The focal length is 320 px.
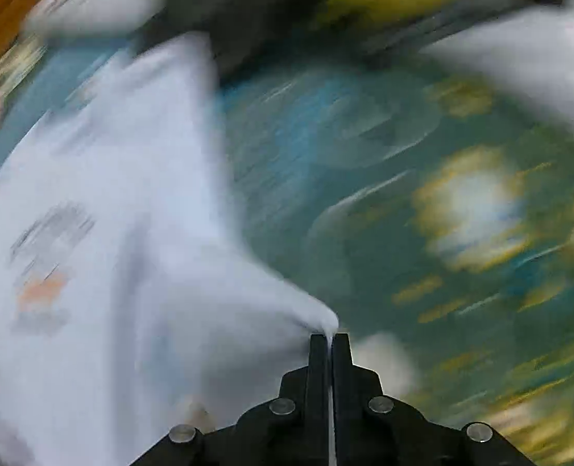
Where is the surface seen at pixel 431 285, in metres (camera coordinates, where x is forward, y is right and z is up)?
(0.182, 0.090, -0.032)

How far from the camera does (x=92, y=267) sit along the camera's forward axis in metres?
0.23

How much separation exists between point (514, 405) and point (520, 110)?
0.770ft

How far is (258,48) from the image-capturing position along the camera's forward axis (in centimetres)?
24.6

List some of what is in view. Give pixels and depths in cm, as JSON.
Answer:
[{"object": "T-shirt", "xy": [118, 242], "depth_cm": 23.4}]

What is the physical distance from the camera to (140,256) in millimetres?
227

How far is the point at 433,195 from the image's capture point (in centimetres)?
20.2

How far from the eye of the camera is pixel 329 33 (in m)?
0.22

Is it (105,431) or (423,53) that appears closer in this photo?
(105,431)

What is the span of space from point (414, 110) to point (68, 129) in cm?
37.7

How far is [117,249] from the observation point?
0.761ft

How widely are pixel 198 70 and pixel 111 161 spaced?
0.12 m

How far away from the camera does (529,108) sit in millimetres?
195

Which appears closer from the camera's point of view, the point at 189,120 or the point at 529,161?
the point at 529,161

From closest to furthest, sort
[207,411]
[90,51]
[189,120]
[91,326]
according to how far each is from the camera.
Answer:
[207,411] < [91,326] < [189,120] < [90,51]

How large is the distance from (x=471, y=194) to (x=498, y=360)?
0.384 ft

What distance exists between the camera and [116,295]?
0.22m

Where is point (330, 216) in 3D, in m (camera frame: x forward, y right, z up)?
(0.210, 0.029, 0.011)
